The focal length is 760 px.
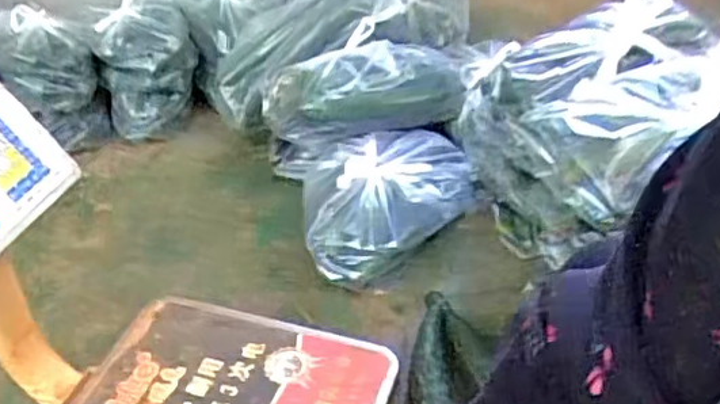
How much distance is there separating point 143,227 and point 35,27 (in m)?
0.388

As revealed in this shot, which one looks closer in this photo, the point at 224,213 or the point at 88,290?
the point at 88,290

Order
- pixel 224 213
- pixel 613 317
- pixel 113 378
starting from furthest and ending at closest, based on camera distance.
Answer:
pixel 224 213 → pixel 113 378 → pixel 613 317

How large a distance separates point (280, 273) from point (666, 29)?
0.635m

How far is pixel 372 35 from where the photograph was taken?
1314mm

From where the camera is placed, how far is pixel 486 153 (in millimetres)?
1130

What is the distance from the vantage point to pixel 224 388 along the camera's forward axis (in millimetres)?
857

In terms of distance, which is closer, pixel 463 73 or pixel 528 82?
pixel 528 82

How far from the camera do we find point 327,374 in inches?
34.18

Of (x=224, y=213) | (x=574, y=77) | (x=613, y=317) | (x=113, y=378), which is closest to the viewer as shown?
(x=613, y=317)

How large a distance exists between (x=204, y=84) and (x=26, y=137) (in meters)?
0.625

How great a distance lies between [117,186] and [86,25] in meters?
0.292

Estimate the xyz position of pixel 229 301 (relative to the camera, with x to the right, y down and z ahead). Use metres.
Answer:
(-0.192, 0.147, 1.113)

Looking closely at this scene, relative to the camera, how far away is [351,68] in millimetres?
1177

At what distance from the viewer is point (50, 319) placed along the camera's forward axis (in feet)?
3.508

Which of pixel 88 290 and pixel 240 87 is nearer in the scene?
pixel 88 290

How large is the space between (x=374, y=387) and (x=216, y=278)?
38.2 cm

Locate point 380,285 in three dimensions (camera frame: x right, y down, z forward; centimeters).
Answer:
(2.8, 11.7, 107.8)

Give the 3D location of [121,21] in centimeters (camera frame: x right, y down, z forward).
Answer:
(-41.4, -31.4, 129.6)

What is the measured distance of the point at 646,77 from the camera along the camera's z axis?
3.077 feet

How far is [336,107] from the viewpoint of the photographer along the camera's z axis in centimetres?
118.1

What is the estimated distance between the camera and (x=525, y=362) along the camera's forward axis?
1.353ft

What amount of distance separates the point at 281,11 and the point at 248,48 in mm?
100
